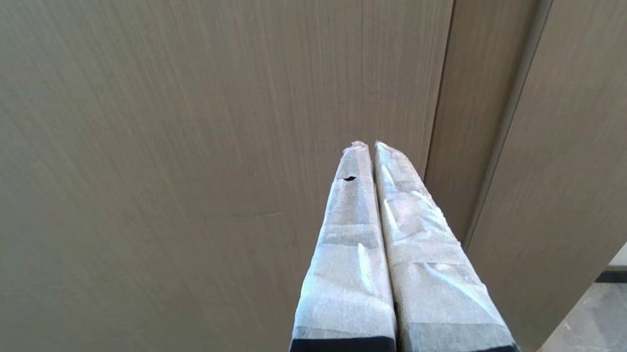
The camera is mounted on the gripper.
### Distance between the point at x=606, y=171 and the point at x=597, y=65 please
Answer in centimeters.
about 12.8 centimeters

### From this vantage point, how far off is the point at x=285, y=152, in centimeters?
about 32.1 centimeters

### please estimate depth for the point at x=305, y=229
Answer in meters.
about 0.388 meters

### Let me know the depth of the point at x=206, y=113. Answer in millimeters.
about 300 millimeters

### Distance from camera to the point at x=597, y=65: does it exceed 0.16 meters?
yes

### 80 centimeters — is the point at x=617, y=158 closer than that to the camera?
yes

